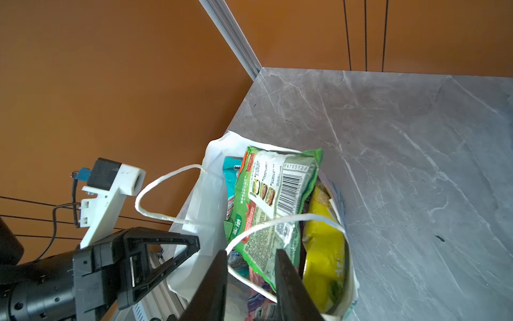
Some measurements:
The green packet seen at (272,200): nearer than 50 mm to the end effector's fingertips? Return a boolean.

False

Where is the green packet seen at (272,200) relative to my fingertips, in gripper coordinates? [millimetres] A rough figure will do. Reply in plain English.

The fingertips will meet the green packet seen at (272,200) after a gripper-frame move of 21 mm right, 32 mm down and 85 mm forward.

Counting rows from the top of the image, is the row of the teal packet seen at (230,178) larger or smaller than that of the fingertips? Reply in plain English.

The row number is smaller for the teal packet seen at (230,178).

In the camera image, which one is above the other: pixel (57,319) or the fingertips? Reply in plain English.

In the camera image, the fingertips are above pixel (57,319).

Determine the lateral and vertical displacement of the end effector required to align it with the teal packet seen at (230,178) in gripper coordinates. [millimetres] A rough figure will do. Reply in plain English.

Aligning the claw with the teal packet seen at (230,178) in the gripper frame takes 33 mm left and 61 mm down.

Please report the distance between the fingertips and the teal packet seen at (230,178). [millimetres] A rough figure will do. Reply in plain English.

The distance from the fingertips to the teal packet seen at (230,178) is 182 mm.

